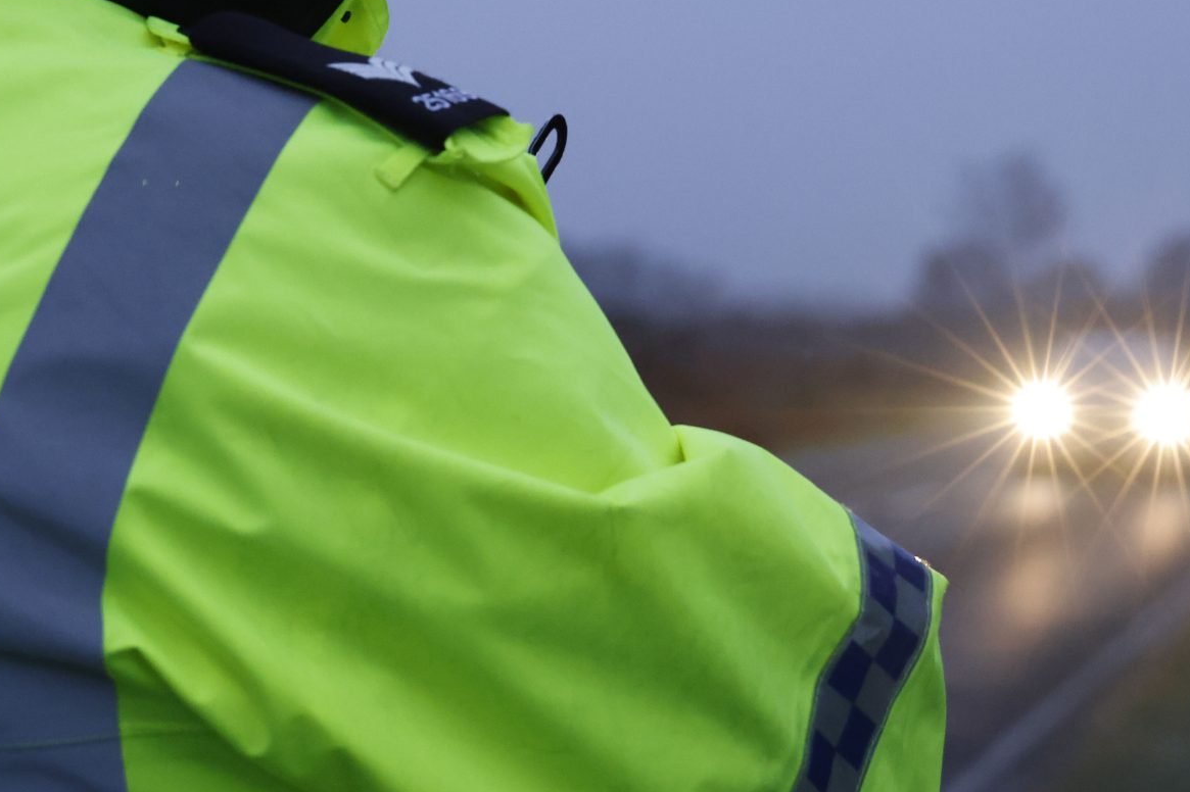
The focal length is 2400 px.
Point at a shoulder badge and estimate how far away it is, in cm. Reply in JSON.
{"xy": [343, 78], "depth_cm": 91.5}
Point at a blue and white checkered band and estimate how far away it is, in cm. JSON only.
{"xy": [819, 788], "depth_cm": 94.6}
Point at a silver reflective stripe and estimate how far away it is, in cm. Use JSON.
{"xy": [75, 508], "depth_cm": 83.1}
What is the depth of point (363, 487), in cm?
85.0
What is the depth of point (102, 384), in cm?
84.1
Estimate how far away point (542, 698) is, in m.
0.867
